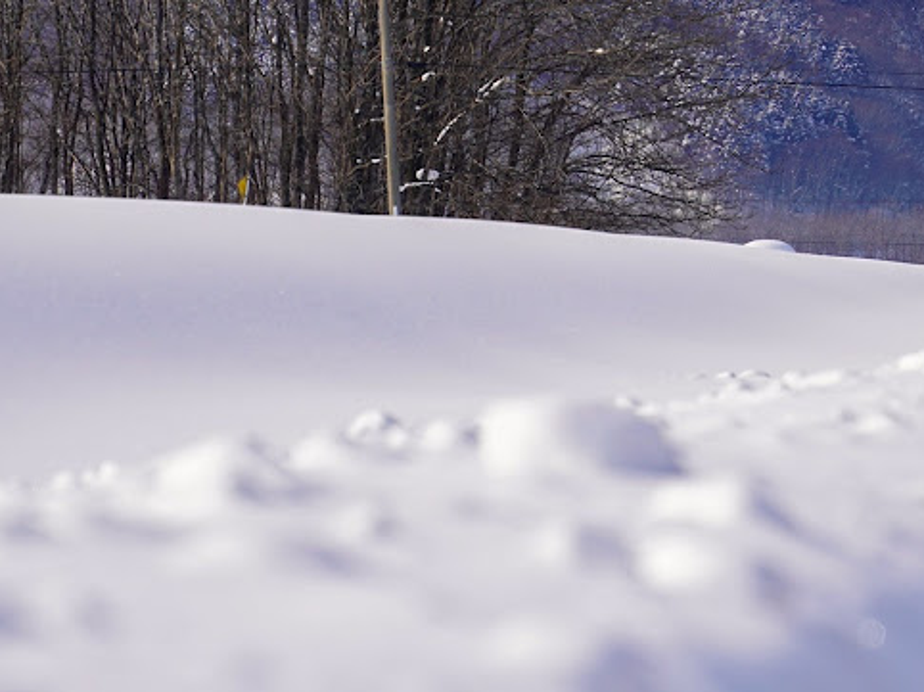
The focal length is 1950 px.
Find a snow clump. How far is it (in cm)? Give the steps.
Location: (570, 439)
Edge pixels: (480, 434), (673, 451)
Apparent span = √((673 - 480)² + (451 - 434)²) = 194 px
True span ≈ 24.0 cm
Distance from the camera = focal length · true span / apparent span = 1950 · 24.0 / 194 = 241.2 cm
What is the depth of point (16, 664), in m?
1.868
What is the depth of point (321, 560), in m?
2.068
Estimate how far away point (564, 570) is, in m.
2.102
